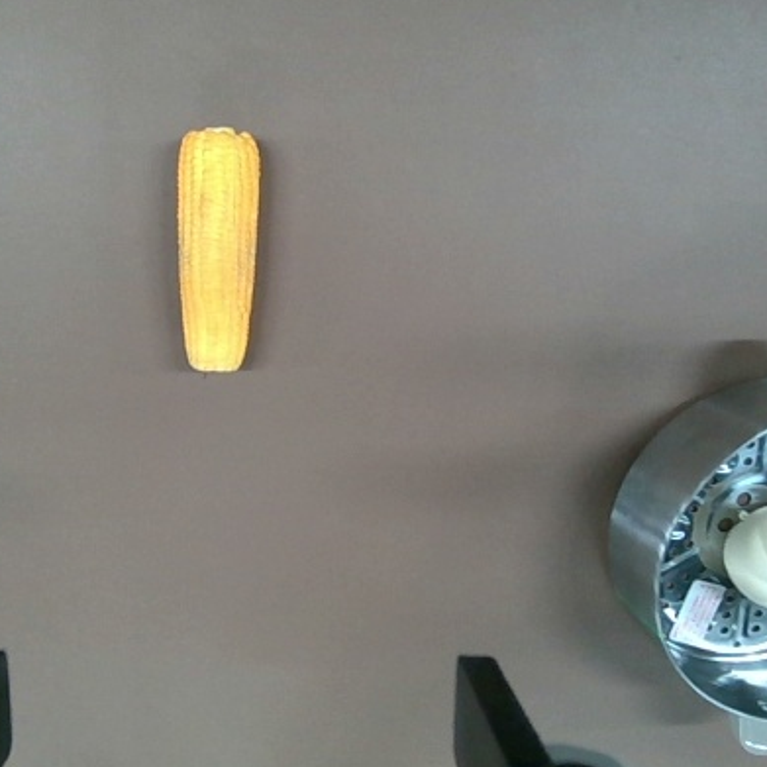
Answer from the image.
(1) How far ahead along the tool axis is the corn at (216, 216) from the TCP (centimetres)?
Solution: About 32.2 centimetres.
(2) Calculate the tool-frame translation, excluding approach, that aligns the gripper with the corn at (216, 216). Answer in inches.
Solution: It's 1.2 inches left and 5.3 inches up.
